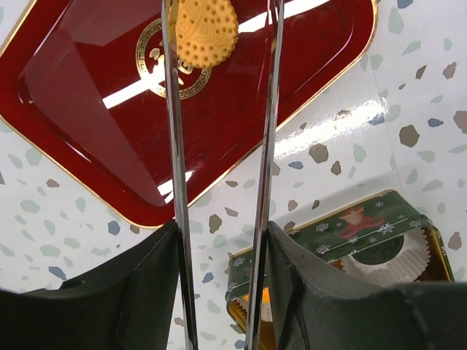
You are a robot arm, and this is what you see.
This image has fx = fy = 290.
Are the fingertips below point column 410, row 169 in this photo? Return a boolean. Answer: true
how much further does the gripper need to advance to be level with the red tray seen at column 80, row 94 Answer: 4.4 inches
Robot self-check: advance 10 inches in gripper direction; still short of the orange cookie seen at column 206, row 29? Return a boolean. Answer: false
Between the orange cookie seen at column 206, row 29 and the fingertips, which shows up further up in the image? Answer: the orange cookie seen at column 206, row 29
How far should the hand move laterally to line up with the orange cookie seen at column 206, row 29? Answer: left 0.4 inches
